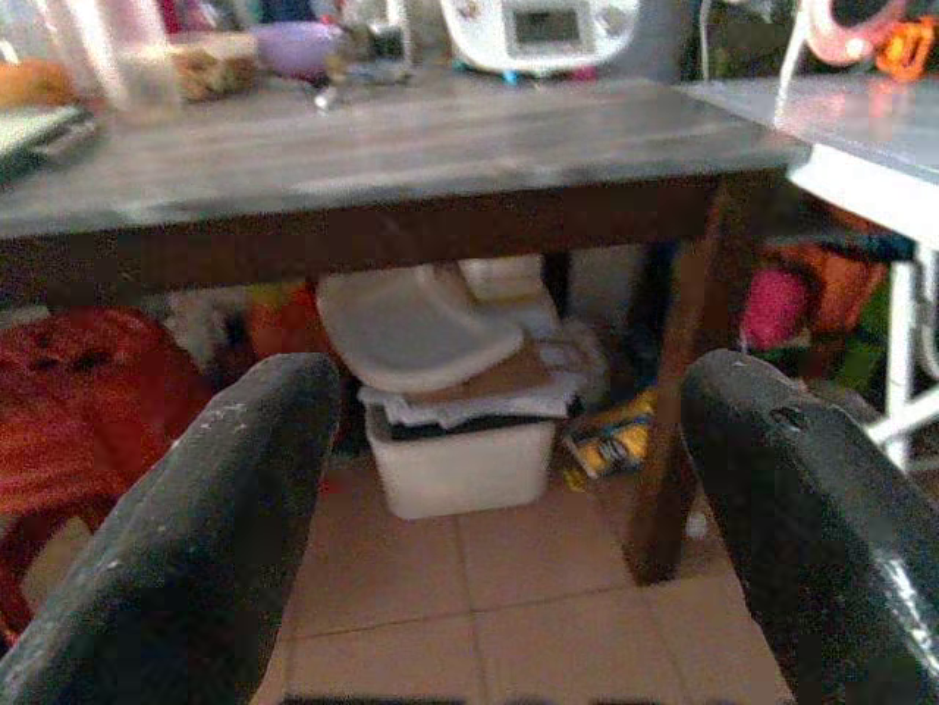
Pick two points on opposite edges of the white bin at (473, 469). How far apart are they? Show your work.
True span ≈ 29.0 cm
Opposite edges: (378, 462), (546, 475)
Span in pixels = √((546 - 378)² + (475 - 462)²) = 169 px
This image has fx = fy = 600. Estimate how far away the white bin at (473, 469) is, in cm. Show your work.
Depth = focal length · true span / span in pixels = 600 · 29.0 / 169 = 103.0 cm
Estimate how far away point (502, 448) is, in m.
0.969
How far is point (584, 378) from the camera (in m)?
1.020
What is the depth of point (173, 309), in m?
1.053
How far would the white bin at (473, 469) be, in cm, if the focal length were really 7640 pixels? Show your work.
Depth = focal length · true span / span in pixels = 7640 · 29.0 / 169 = 1311.0 cm
